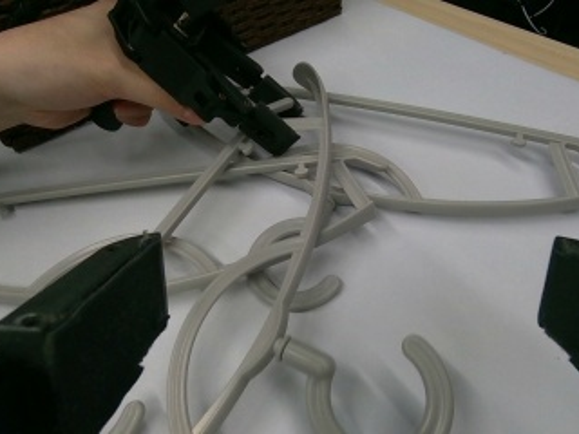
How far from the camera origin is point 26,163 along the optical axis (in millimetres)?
347

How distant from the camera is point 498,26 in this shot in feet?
1.514

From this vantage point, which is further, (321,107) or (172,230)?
(321,107)

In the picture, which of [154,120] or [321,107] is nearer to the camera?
[321,107]

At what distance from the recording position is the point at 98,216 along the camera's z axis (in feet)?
0.977

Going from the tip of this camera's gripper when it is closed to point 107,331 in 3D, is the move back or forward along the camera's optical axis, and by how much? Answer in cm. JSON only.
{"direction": "back", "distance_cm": 4.3}

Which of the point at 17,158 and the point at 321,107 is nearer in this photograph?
the point at 321,107

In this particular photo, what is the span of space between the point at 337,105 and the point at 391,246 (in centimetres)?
15.9

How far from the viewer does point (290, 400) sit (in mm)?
200

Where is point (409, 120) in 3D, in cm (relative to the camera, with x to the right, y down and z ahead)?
(10.3, -8.3, 33.1)

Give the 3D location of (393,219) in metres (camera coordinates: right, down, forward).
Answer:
(0.071, 0.002, 0.264)

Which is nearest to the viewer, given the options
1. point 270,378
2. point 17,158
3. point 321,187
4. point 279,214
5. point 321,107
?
point 270,378

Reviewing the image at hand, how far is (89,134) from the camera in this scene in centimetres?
36.2

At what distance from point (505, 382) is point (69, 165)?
1.154 feet

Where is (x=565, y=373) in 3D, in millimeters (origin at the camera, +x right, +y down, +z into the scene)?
(140, 80, 191)

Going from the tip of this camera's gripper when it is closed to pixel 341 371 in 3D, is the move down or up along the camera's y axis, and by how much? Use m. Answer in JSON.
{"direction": "down", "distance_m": 0.075}

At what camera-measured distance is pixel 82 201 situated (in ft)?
1.018

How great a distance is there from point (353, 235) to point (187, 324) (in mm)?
116

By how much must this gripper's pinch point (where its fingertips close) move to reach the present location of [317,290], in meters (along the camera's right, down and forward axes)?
(0.001, 0.037, 0.121)

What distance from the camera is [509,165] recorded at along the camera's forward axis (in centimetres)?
28.5

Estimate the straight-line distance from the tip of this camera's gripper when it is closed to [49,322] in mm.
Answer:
74

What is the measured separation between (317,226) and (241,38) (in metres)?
0.264

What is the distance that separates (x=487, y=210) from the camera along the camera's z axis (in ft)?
0.822

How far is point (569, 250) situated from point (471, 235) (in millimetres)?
182

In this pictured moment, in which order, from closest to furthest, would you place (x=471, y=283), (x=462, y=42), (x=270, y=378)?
(x=270, y=378) < (x=471, y=283) < (x=462, y=42)

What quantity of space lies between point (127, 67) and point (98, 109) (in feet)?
0.168

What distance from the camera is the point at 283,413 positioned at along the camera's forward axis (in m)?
0.197
